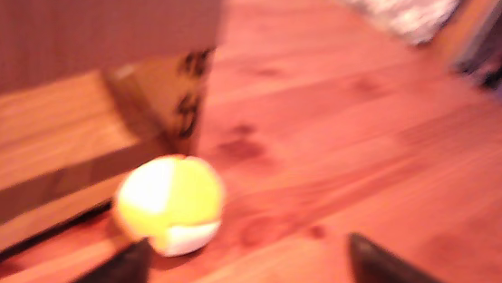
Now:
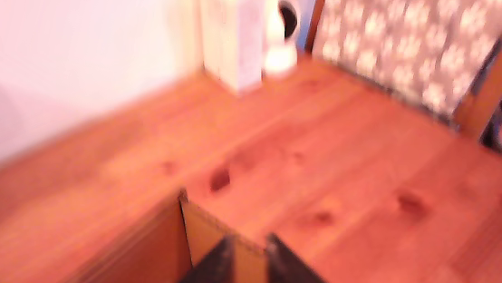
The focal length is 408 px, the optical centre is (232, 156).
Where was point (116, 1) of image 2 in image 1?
out of view
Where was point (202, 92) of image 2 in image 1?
out of view
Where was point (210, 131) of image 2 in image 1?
out of view
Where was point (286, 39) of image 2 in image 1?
out of view
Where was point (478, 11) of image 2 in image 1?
out of view
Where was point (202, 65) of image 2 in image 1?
out of view
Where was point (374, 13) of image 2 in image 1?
out of view
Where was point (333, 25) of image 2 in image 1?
out of view
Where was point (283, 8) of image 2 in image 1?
out of view
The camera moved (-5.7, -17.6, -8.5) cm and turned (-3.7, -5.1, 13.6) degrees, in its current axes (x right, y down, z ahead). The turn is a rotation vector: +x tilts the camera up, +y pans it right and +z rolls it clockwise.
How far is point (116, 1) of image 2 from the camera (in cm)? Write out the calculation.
Same point in image 1: out of view, so can't triangulate
Estimated depth ≈ 51.6 cm
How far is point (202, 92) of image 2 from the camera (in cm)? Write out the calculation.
Same point in image 1: out of view, so can't triangulate
Estimated depth ≈ 64.1 cm
